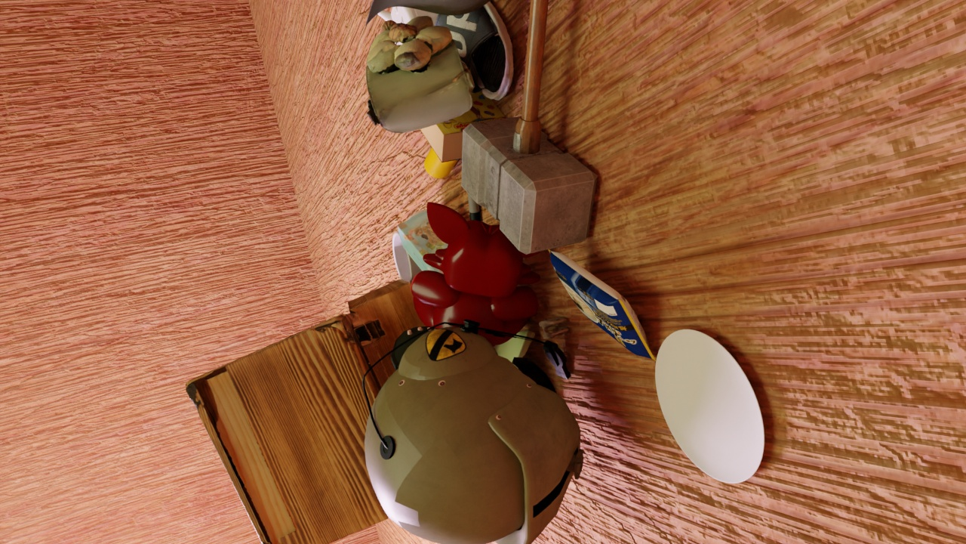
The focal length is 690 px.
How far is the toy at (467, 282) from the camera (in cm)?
85.1
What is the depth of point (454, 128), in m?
0.860
